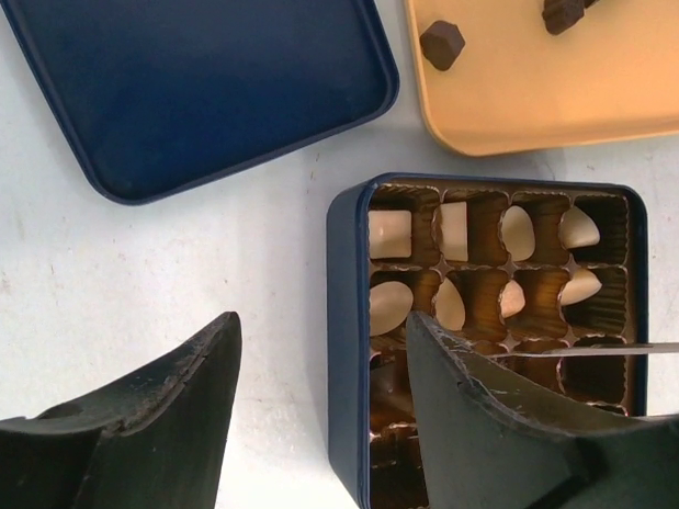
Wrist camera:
If the robot's leftward approach in the camera view was meant to end in line with the brown gridded insert, which error did it make, stopped short or overshot?
A) overshot
B) stopped short
Answer: A
To make the dark blue lid's bounding box enclose the brown gridded insert as well, do you extend it on the right or left side?
A) left
B) right
Answer: B
If the photo were flipped horizontally, which side would the dark blue lid be on, right or left?
A) left
B) right
Answer: B
To move the tray at pixel <654, 68> toward the middle of the image, do I slide it right or left?
A) right
B) left
Answer: B
If someone looks at this photo as it is, which side, left or right, should they search for the tray at pixel <654, 68>?
A) right
B) left
Answer: A
